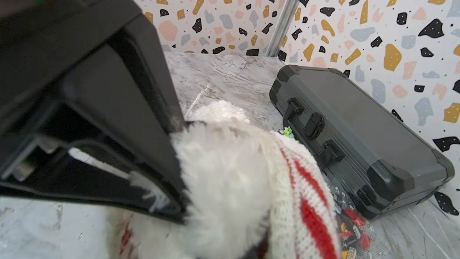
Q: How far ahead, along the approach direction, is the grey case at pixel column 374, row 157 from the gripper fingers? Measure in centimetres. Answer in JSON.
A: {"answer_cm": 23.3}
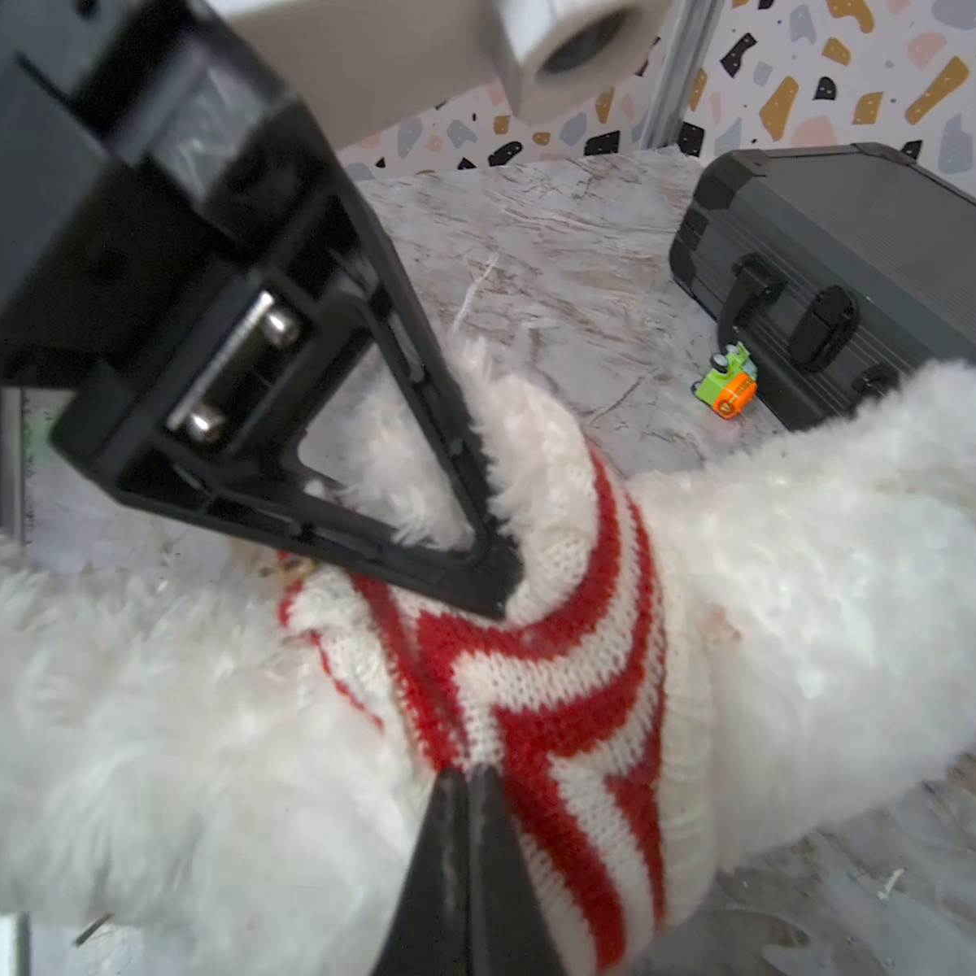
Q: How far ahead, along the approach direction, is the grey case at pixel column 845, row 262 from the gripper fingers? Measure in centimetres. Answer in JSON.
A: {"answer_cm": 31.4}
